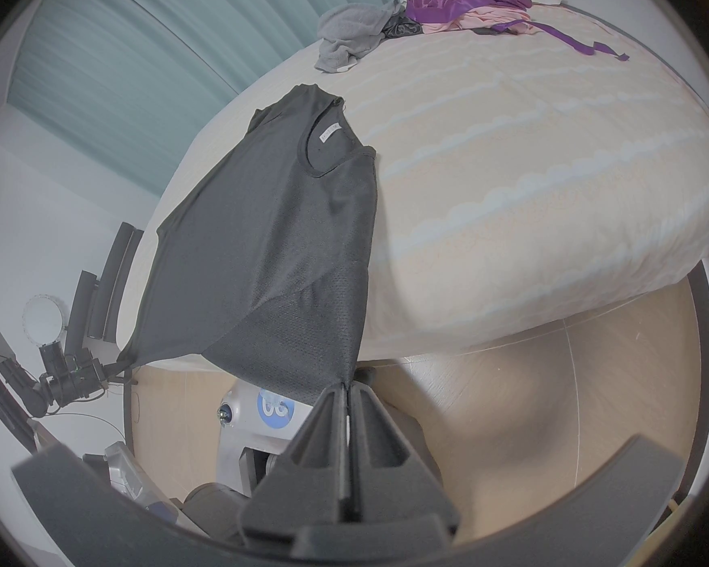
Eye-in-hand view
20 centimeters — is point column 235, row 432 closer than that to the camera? no
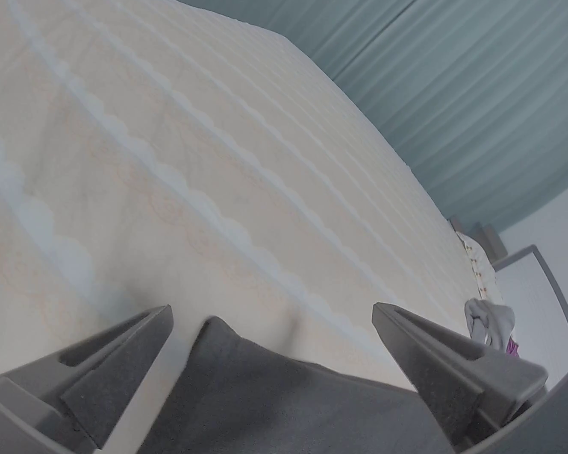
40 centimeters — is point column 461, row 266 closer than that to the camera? no
